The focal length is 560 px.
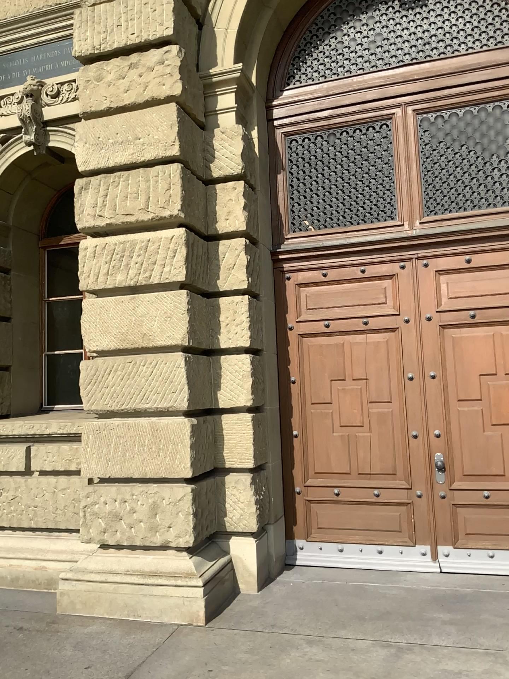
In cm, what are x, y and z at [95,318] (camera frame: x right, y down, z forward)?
(-128, -11, 456)

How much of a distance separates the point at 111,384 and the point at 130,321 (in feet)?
1.73

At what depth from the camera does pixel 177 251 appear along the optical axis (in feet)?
15.2

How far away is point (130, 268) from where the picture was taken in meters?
4.56

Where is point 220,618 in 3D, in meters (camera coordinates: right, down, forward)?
(-0.25, 2.15, 4.24)

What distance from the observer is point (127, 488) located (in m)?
4.44

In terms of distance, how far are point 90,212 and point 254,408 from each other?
2.14m

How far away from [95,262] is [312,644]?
3202mm

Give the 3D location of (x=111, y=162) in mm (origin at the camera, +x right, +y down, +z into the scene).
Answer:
(-1174, -1408, 4672)

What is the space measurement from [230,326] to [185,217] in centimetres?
99

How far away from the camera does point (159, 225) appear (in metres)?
4.59

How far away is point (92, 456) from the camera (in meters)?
4.50

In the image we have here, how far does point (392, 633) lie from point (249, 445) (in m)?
1.78

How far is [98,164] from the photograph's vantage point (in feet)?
15.3

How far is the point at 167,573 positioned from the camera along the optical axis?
4.14 meters

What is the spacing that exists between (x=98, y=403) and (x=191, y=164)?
2.13m

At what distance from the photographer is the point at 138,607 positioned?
415 centimetres

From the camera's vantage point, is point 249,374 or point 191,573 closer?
point 191,573

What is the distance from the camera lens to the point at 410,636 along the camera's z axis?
3729mm
